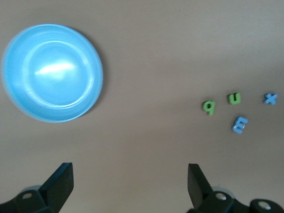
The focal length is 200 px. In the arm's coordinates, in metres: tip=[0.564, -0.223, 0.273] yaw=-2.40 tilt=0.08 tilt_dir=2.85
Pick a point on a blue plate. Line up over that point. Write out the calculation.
Blue plate: pixel (53, 74)
Going straight down, the gripper lands at: (132, 109)
Error right in the image ≈ -0.167 m
Error up in the image ≈ 0.083 m
Image right, in the arm's axes = (cos(yaw), sin(yaw)) = (cos(-2.40), sin(-2.40)) = (-0.737, -0.675)
Image up, in the arm's axes = (-sin(yaw), cos(yaw)) = (0.675, -0.737)
Move = error right · image right + error up · image up = -0.167 · (-0.737, -0.675) + 0.083 · (0.675, -0.737) = (0.179, 0.052) m
New position = tip + move = (0.564, -0.223) + (0.179, 0.052) = (0.743, -0.171) m
Length of the move = √(0.179² + 0.052²) = 0.186 m
Already lined up (within 0.02 m)? 0.186 ≥ 0.02, so no
